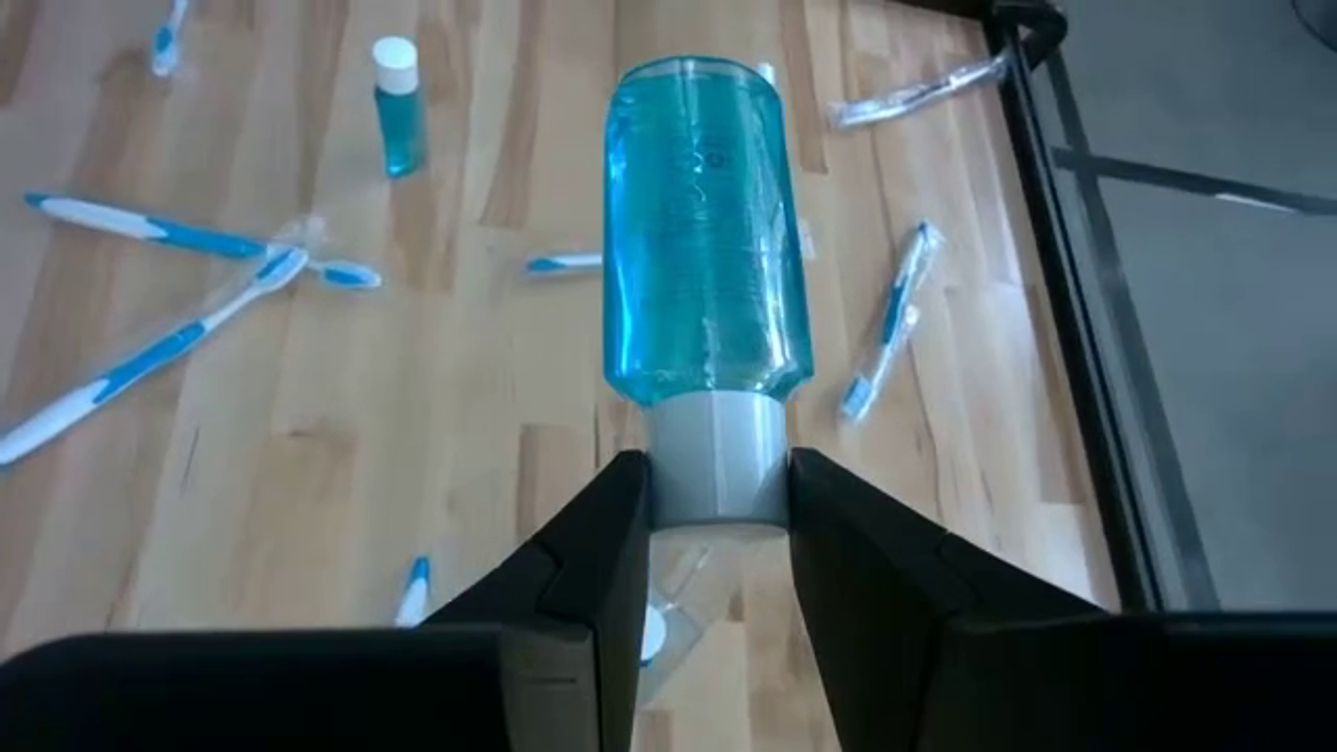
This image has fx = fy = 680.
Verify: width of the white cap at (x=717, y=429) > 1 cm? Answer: yep
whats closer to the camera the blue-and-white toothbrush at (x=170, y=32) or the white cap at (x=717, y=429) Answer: the white cap
